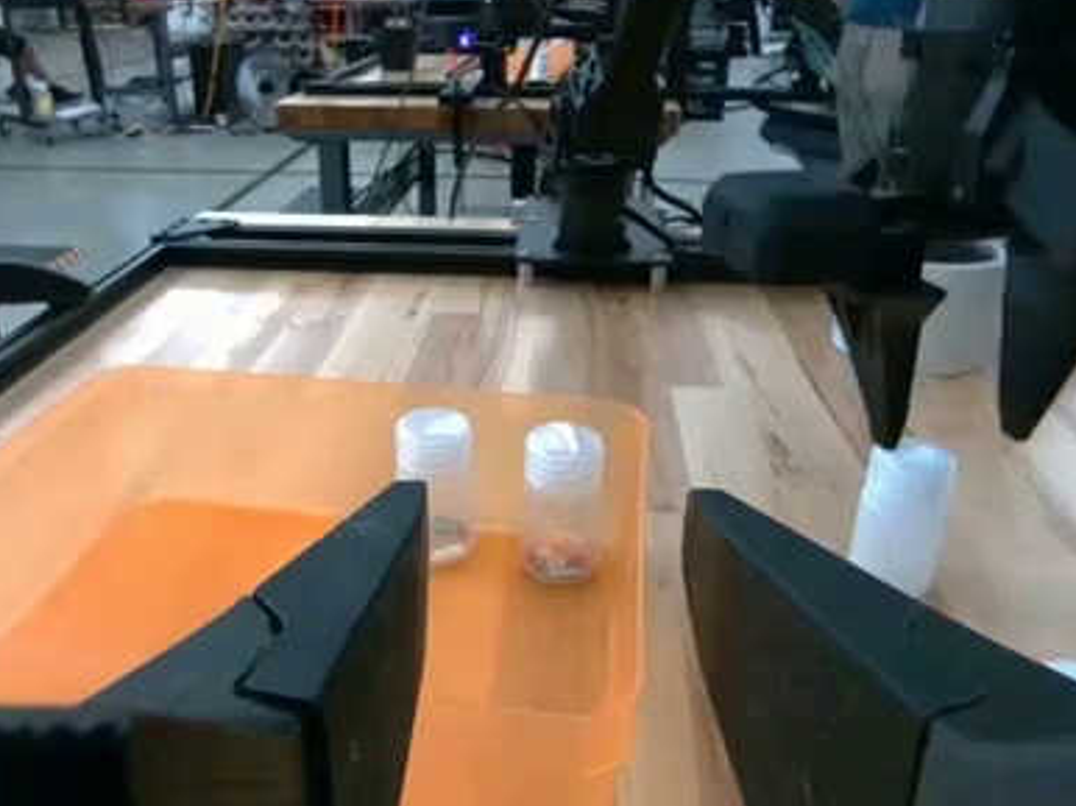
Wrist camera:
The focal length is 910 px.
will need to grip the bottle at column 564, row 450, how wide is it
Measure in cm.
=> 3.2 centimetres
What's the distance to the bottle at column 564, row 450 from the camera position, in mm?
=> 366 millimetres
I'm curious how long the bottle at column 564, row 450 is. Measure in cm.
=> 6.8 centimetres
